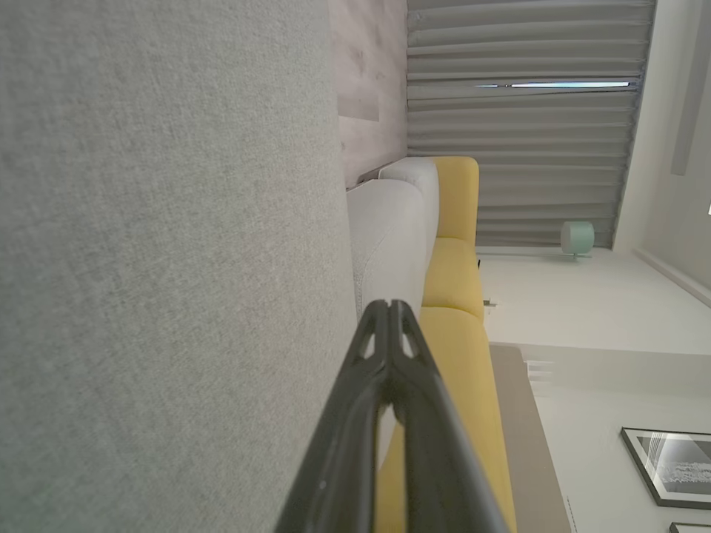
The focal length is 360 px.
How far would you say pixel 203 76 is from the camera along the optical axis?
0.516ft

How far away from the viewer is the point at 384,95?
2348mm

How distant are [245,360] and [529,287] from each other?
2788 mm

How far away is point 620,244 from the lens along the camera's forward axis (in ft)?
10.694

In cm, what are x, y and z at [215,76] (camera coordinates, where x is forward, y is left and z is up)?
(16.6, 6.1, 8.3)

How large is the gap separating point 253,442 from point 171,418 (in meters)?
0.064

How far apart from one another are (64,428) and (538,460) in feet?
4.850

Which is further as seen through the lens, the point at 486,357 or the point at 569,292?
the point at 569,292

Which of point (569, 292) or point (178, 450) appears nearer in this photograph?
point (178, 450)

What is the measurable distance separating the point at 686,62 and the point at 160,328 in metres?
4.098

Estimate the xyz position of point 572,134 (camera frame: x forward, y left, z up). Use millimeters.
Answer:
(3125, -1946, 1196)

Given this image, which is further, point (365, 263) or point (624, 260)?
point (624, 260)

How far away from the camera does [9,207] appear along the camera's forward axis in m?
0.093

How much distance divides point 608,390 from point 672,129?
246.8 centimetres

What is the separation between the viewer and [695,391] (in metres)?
1.757

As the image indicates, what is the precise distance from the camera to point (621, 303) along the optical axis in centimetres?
229.0

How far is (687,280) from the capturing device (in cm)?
246.2

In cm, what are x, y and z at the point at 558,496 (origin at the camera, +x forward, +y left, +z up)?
(106.6, -65.1, -74.3)

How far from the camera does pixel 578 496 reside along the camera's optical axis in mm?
1321

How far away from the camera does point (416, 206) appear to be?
4.361 feet

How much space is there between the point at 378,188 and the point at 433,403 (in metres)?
1.259

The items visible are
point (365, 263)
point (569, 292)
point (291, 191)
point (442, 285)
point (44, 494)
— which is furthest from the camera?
point (569, 292)

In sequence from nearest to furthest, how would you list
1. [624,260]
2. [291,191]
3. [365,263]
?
[291,191]
[365,263]
[624,260]
